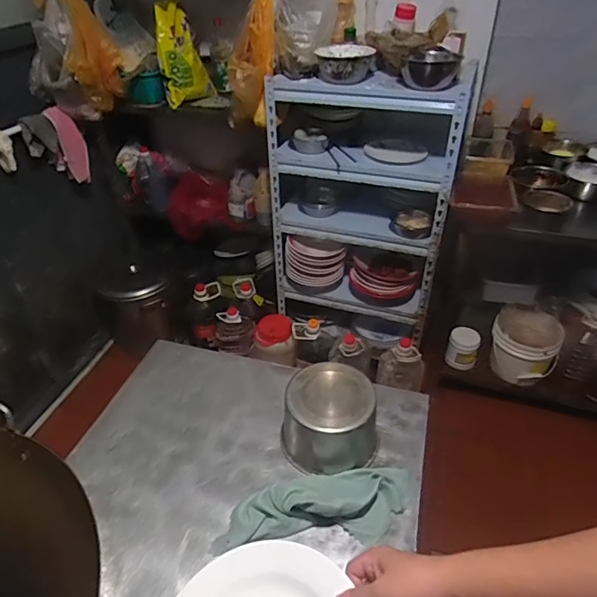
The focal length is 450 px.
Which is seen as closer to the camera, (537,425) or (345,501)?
(345,501)

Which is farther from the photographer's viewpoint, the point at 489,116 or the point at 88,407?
the point at 88,407

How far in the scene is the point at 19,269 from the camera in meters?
1.712

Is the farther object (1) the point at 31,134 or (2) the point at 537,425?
(2) the point at 537,425

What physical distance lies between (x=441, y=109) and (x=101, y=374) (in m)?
1.819

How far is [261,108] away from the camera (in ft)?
4.773

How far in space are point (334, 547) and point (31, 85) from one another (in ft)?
6.041

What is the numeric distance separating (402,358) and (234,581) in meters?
1.237

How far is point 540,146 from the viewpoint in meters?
1.670

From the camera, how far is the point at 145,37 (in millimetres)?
1798

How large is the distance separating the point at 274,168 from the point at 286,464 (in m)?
1.093

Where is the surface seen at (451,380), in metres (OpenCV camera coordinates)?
(0.646, 0.345, 1.915)

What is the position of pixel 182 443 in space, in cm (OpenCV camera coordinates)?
(-20.9, 26.1, 81.4)

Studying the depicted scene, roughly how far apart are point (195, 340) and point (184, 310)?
0.536 ft

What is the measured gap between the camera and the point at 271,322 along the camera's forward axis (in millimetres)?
1884

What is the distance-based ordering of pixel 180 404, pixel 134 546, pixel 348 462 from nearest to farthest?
pixel 134 546
pixel 348 462
pixel 180 404

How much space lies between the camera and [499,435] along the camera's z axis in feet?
6.215

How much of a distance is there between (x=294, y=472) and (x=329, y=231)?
3.399ft

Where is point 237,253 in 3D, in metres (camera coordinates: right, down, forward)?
(-0.306, -0.226, 2.296)

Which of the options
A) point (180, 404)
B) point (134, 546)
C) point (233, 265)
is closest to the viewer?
point (134, 546)

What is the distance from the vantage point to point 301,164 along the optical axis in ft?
5.088

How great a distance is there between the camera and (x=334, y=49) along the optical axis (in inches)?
54.38

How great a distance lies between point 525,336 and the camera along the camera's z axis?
1.806 meters
